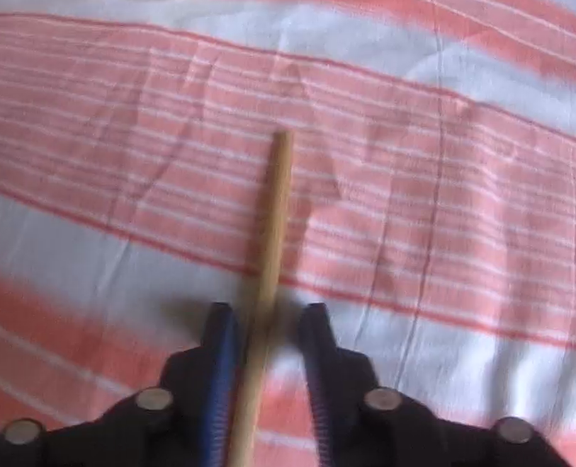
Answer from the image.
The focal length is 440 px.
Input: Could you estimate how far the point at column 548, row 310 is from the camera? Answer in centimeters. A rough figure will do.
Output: 12 cm
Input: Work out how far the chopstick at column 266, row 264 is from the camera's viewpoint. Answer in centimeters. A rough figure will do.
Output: 13 cm
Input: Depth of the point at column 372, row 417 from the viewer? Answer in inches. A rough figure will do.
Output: 3 in
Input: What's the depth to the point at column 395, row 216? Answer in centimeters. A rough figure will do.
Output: 13 cm
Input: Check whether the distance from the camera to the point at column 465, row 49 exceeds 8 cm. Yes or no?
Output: Yes
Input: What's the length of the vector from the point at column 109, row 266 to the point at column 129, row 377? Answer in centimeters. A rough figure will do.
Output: 4 cm
